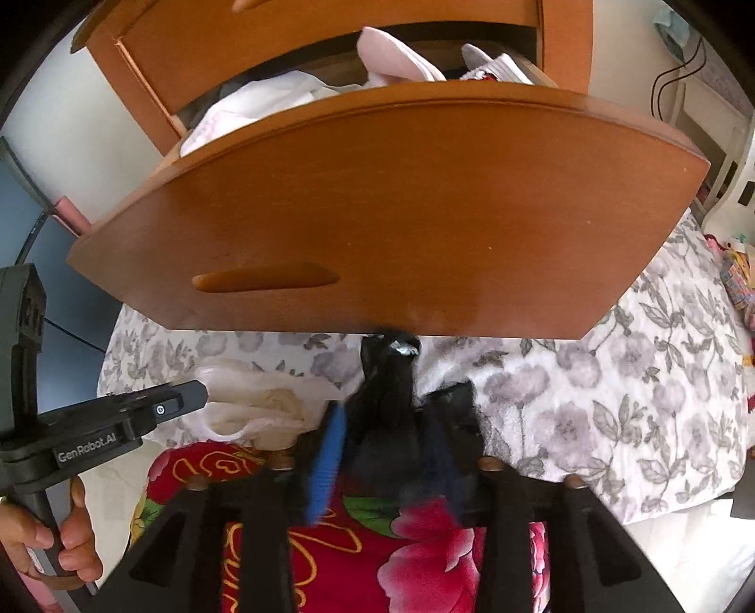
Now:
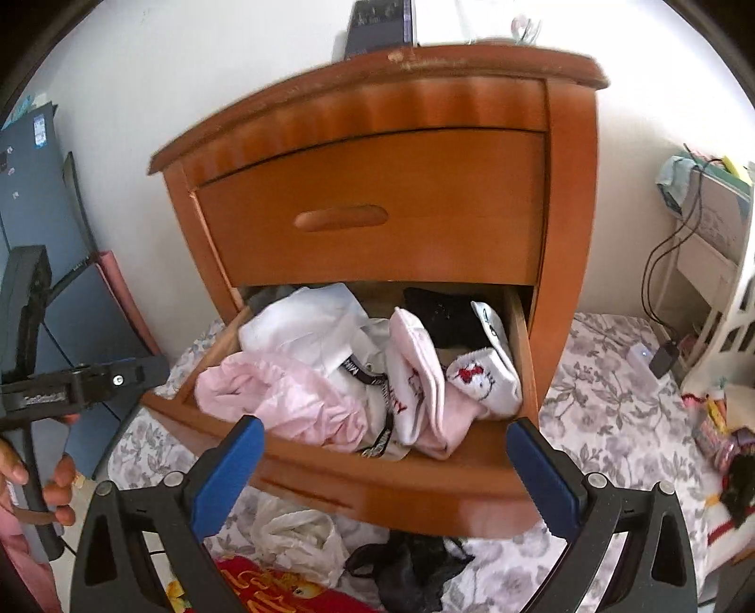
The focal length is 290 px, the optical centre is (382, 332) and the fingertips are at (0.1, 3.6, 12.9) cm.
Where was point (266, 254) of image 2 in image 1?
[202, 56]
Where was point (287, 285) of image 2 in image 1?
[230, 82]
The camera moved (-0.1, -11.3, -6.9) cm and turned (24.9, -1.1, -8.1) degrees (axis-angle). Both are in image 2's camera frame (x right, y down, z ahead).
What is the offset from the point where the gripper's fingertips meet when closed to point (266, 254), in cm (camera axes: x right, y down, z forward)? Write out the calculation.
In image 1: (202, 56)
Lens distortion: too large to triangulate
Depth ~ 31.1 cm
Right of the camera ~ -13.6 cm
Down from the camera ~ -9.1 cm
From the fingertips = (right, down, depth) - fingertips = (-13.6, -9.1, 31.1) - (0.1, 3.6, 12.9) = (-13.7, -12.7, 18.2) cm
Would closing now pinch that exact spot? no
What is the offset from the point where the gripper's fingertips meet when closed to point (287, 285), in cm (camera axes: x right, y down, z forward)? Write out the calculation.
In image 1: (230, 82)
Lens distortion: too large to triangulate
Depth ~ 34.7 cm
Right of the camera ~ -12.0 cm
Down from the camera ~ -5.8 cm
From the fingertips = (right, down, depth) - fingertips = (-12.0, -5.8, 34.7) - (0.1, 3.6, 12.9) = (-12.1, -9.4, 21.8) cm
Would closing now pinch that exact spot? no
